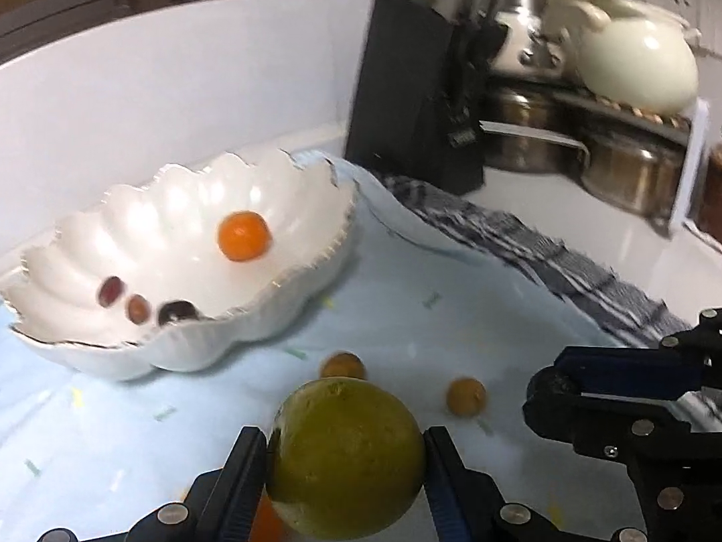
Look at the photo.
Suppose a depth sensor's output is colored so far things are bright and near things are dark. Which of the large green-yellow fruit at <345, 443> or the orange at <245, 237> shows up darker? -> the large green-yellow fruit
Advising a photographer using on-camera flash on two matching objects: which risks being overexposed, the orange at <245, 237> or the large green-yellow fruit at <345, 443>? -> the large green-yellow fruit
